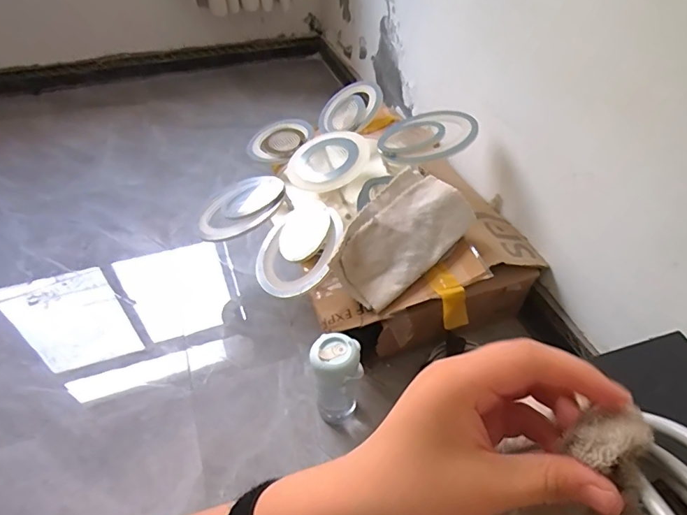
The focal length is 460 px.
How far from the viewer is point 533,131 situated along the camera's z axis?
977 mm

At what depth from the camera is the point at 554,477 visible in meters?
0.183

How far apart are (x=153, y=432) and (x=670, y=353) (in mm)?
932

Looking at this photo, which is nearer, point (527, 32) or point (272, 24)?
point (527, 32)

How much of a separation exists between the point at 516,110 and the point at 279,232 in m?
0.586

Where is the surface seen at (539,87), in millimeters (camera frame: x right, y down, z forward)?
(405, -350, 938)

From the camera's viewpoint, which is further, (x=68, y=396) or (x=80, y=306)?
(x=80, y=306)

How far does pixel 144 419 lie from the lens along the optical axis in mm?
971

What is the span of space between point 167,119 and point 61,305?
77.3 cm

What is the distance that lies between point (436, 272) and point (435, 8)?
754 mm

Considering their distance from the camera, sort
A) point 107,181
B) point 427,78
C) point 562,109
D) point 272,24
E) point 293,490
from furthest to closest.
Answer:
point 272,24, point 107,181, point 427,78, point 562,109, point 293,490

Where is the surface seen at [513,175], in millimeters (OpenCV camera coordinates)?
(401, -194, 1075)

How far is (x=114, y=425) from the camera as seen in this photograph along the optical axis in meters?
0.952

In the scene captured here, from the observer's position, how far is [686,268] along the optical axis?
2.384 ft

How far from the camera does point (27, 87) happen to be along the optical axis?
170.8 centimetres

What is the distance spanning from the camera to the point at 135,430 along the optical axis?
95.6 centimetres

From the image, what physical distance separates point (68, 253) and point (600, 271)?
1.235 meters

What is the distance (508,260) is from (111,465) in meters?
0.880

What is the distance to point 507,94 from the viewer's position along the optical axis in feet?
3.402

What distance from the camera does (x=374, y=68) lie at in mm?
1592

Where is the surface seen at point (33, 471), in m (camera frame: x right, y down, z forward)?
(-0.572, 0.395, 0.876)

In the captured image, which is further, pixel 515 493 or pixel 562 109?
pixel 562 109

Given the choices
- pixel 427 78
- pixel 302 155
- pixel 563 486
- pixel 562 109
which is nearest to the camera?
pixel 563 486
